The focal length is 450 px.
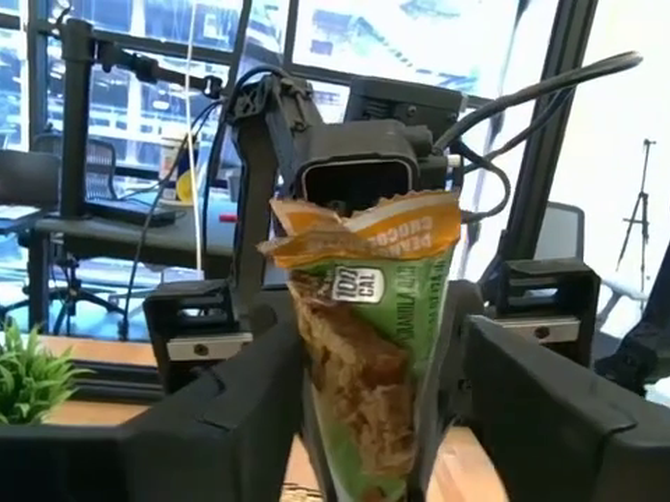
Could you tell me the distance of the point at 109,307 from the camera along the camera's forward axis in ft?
8.737

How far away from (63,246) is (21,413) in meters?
0.622

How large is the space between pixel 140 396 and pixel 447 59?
136.42 inches

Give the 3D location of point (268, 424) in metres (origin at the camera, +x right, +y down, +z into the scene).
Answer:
(-0.011, 0.028, 0.073)

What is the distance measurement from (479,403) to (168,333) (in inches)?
6.01

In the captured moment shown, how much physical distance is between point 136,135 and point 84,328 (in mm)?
1350

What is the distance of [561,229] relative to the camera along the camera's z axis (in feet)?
7.615

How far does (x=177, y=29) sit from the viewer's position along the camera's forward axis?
9.936 ft

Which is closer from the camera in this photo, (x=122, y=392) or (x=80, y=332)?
(x=122, y=392)

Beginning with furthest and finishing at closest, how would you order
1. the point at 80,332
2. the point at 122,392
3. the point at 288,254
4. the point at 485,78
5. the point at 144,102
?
the point at 485,78, the point at 144,102, the point at 80,332, the point at 122,392, the point at 288,254

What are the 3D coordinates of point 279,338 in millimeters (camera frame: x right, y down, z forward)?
(-11, 17, 90)

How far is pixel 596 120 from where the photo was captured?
3.017 metres

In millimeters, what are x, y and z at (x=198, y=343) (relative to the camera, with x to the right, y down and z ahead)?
(-61, 42, 201)

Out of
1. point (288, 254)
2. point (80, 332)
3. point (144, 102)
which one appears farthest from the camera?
point (144, 102)

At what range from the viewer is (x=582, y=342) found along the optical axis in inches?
7.91

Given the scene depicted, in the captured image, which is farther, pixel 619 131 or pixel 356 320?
pixel 619 131

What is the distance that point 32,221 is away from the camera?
1805 mm

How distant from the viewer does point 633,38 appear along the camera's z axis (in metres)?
2.948

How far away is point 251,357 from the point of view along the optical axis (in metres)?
0.080

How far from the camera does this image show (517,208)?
2.007ft

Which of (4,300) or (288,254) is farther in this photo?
(4,300)

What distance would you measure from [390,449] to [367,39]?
361.2 centimetres

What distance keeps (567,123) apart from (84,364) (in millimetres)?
747
